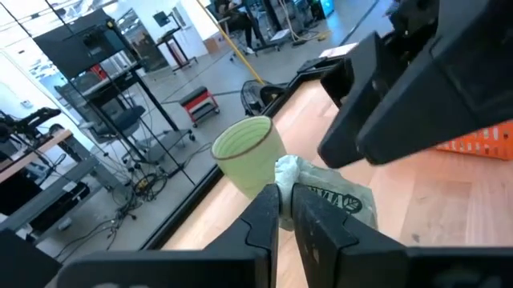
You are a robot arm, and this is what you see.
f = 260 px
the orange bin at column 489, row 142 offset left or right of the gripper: 0.21 m to the right.
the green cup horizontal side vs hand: Left.
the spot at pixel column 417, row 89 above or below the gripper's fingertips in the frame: Above.
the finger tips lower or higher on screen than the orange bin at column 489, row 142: Lower.
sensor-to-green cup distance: 0.29 m.
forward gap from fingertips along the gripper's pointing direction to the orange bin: 0.14 m.
